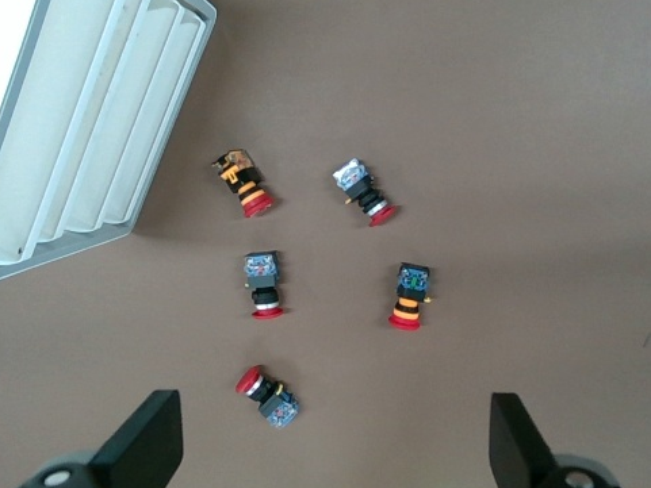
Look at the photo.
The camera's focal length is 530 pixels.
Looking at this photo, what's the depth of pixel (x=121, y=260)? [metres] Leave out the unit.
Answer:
0.674
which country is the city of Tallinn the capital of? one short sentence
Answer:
Tallinn is the capital of Estonia.
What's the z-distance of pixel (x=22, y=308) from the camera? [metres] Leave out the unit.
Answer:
0.699
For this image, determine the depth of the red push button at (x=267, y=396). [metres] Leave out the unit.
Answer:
0.669
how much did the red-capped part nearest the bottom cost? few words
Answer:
Can't tell from the photo
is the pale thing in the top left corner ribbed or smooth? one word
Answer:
Ribbed
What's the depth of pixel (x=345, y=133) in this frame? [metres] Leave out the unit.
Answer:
0.617
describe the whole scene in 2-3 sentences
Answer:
Five small parts with red round caps and dark bodies lie scattered on a plain brownish-grey surface. A pale ribbed container with a grey-blue rim sits in the top left corner. Two dark gripper fingers reach in from the bottom corners.
